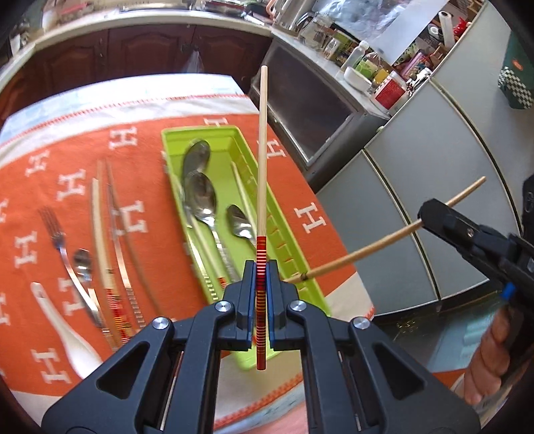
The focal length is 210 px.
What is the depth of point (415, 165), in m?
0.445
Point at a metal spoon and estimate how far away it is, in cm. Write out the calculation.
Location: (242, 228)
Edge pixels: (228, 206), (253, 246)
Size in the image = √((253 - 228)² + (246 - 206)²) = 47 px
Actual size ≈ 6.0 cm
Distance = focal length × actual size / size in the image = 210 × 6.0 / 47 = 26.8 cm
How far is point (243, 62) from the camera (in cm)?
83.0
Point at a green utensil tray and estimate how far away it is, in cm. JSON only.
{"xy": [227, 142], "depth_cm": 31.5}
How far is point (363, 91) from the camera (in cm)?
57.9
